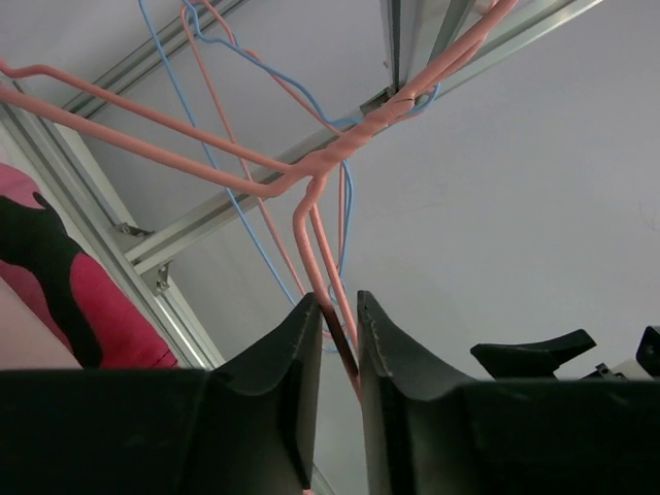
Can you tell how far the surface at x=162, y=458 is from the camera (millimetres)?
30
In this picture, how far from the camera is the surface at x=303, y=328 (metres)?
0.103
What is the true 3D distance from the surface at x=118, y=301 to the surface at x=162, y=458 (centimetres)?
20.3
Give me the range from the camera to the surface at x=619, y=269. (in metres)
0.639
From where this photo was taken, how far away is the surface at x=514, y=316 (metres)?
0.679
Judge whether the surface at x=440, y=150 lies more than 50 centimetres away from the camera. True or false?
true
